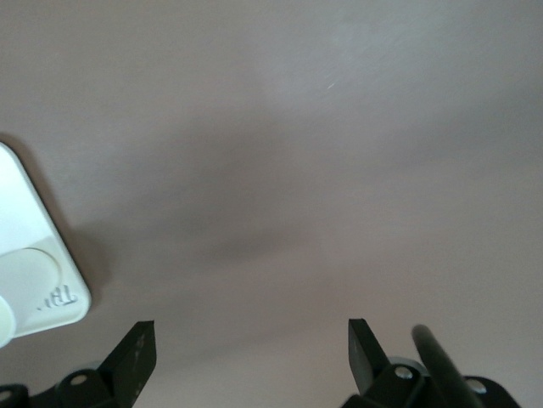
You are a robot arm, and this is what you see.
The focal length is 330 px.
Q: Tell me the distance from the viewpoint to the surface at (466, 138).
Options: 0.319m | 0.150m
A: 0.319m
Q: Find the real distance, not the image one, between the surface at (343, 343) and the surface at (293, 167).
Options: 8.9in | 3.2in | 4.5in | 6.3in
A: 8.9in
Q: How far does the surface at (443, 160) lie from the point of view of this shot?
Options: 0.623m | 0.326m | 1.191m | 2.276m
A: 0.326m
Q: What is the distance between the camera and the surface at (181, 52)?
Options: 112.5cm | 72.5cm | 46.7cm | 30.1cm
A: 30.1cm
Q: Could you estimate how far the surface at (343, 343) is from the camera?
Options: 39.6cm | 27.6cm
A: 39.6cm
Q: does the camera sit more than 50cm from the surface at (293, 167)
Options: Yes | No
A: No
